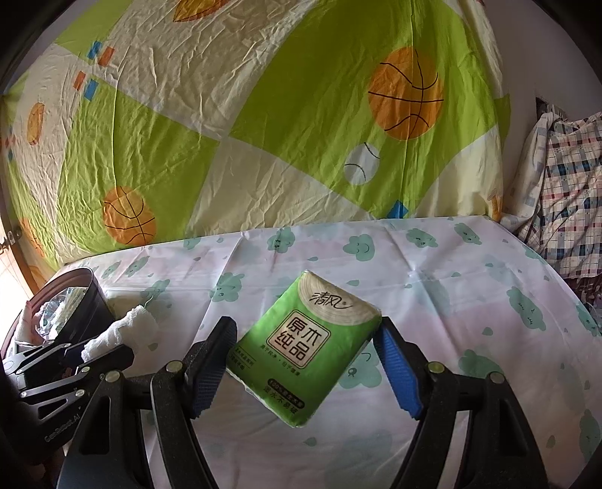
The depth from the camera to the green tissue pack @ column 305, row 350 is 95 mm.
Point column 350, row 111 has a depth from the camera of 297 mm.
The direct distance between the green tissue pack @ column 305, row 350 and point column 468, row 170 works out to 409 mm.
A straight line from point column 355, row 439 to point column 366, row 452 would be 13 mm long.
